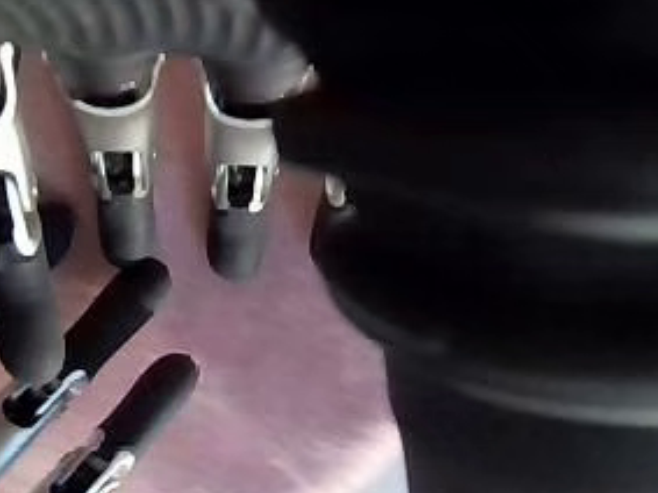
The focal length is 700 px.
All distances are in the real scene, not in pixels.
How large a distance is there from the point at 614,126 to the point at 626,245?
0.01 metres

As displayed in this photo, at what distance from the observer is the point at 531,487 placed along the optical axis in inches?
2.76

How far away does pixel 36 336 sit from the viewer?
0.450 ft

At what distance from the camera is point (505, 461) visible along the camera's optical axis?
70mm

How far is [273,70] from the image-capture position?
0.12m

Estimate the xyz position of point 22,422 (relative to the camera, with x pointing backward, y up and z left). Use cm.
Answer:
(-13.9, -3.7, 6.6)

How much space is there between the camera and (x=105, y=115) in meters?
0.13

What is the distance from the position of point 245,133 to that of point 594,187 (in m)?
0.09

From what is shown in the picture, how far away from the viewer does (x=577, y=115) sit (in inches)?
2.06

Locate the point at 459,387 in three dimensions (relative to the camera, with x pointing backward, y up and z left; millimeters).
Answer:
(-66, -13, -12)

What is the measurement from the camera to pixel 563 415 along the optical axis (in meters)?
0.06

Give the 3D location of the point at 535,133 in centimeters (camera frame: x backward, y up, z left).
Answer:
(-5.3, 0.7, -1.4)

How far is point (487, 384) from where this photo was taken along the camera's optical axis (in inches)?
2.50

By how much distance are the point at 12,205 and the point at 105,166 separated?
0.089 feet

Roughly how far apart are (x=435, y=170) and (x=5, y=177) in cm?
8.8

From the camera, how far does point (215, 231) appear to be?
160 mm
